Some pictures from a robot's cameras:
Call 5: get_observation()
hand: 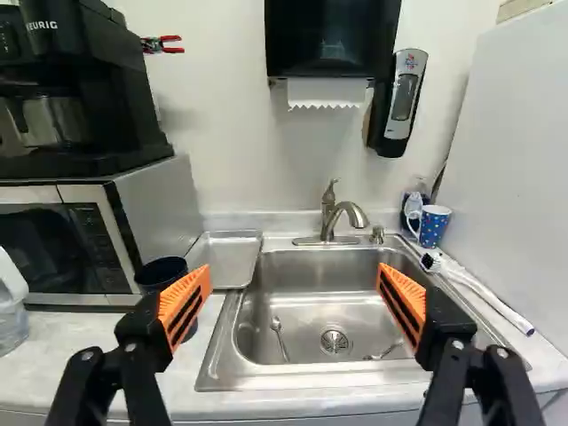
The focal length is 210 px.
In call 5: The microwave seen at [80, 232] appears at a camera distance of 16.1 inches.
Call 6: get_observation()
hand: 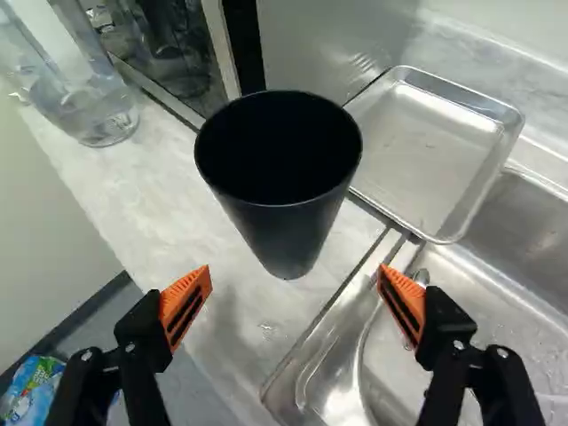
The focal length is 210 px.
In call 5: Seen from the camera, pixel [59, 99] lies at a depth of 17.1 inches.
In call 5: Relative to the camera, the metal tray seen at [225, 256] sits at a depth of 28.7 inches.
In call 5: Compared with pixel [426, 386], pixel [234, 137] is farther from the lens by 15.0 inches.
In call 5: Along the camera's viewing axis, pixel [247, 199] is 33.3 inches out.
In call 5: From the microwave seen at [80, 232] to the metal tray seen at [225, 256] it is 15.1 inches.
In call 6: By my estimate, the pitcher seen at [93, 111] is 11.9 inches from the camera.
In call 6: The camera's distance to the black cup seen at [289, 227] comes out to 4.3 inches.
